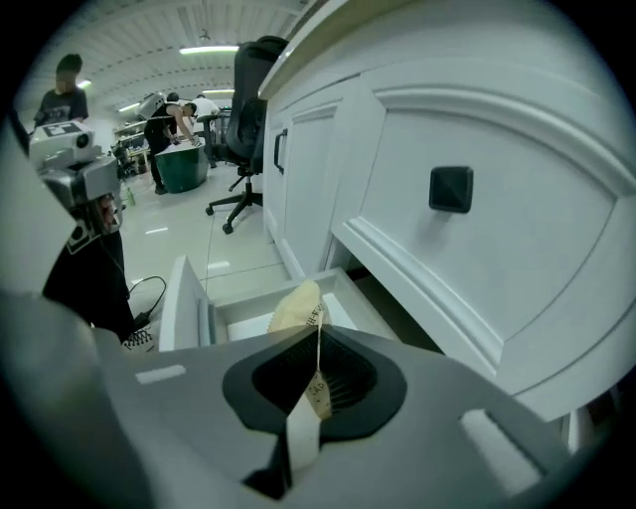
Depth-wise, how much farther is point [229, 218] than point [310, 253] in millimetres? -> 582 mm
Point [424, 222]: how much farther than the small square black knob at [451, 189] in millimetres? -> 29 mm
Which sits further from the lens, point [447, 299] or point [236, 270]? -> point [236, 270]
